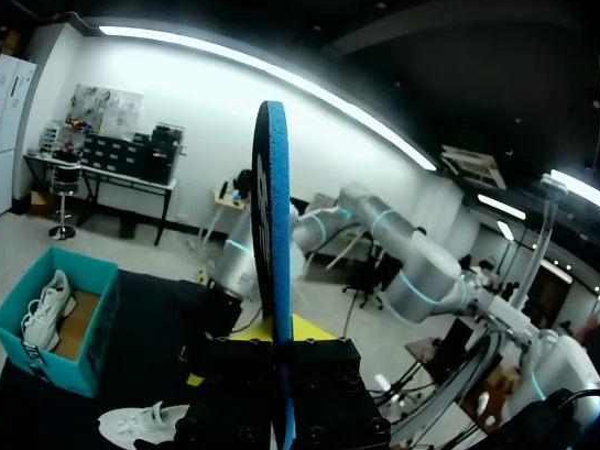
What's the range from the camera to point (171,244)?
approximately 259 cm
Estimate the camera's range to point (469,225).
approximately 564 cm
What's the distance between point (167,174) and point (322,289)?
approximately 243 cm
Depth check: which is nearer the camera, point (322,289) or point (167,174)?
point (167,174)
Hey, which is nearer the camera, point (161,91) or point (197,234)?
point (161,91)
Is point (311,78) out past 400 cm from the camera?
no
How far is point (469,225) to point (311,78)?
approximately 615 cm
